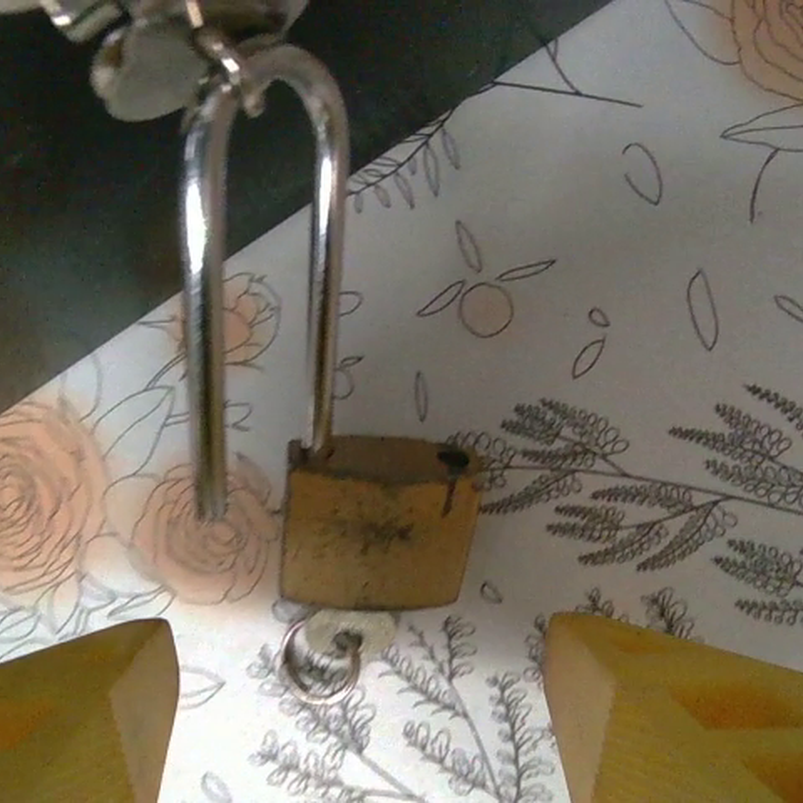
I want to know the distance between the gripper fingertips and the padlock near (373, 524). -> 0.7 inches
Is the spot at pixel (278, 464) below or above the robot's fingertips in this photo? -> above
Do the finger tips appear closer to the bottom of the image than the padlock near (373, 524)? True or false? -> true
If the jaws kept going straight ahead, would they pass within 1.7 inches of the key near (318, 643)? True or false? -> true
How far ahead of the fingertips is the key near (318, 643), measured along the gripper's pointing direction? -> 0.8 inches
